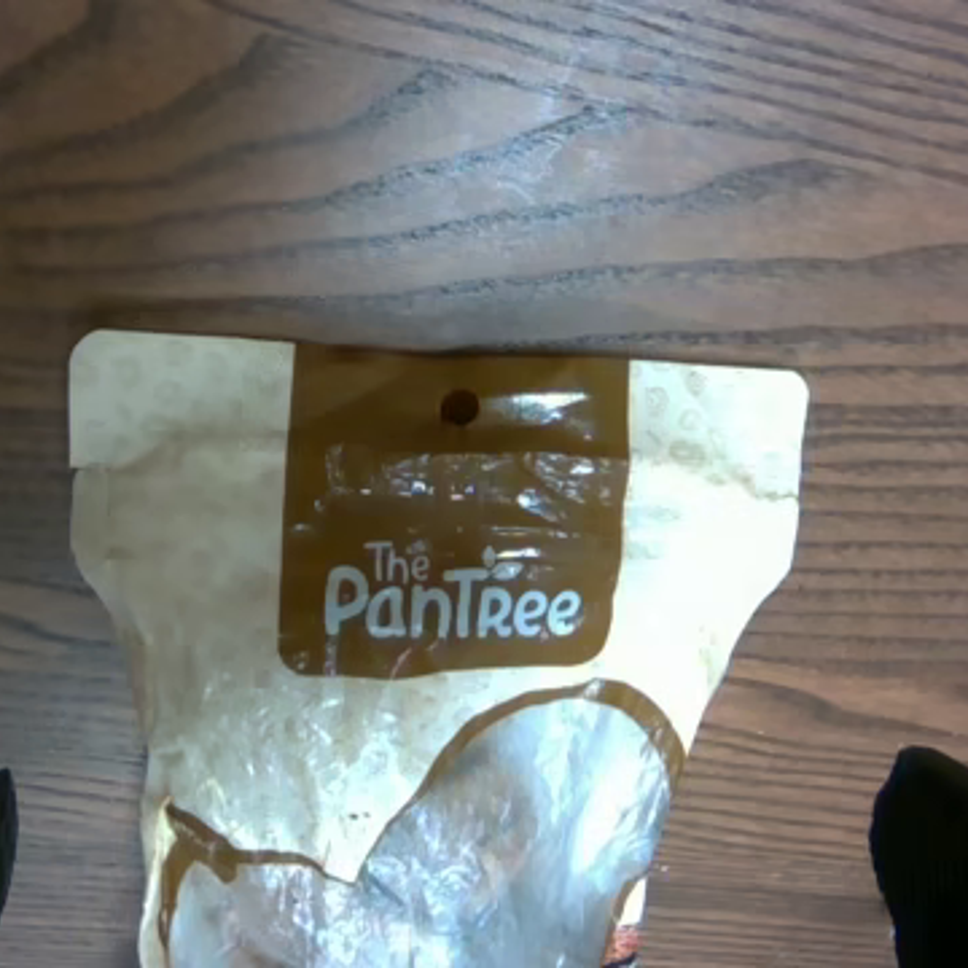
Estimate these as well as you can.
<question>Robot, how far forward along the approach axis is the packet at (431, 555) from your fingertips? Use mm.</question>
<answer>About 79mm.</answer>
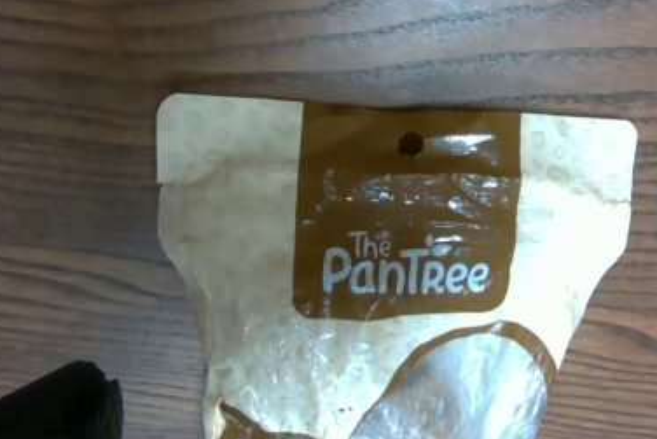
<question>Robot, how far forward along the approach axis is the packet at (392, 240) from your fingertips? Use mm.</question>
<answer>About 79mm.</answer>
